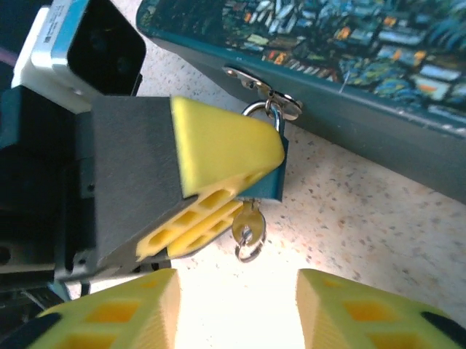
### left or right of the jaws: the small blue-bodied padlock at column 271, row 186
Looks like right.

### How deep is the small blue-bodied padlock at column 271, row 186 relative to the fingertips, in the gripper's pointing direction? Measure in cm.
The small blue-bodied padlock at column 271, row 186 is 2.2 cm ahead.

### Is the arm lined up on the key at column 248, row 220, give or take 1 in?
Yes

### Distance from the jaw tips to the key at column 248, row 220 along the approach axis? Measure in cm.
Close to 2.0 cm.

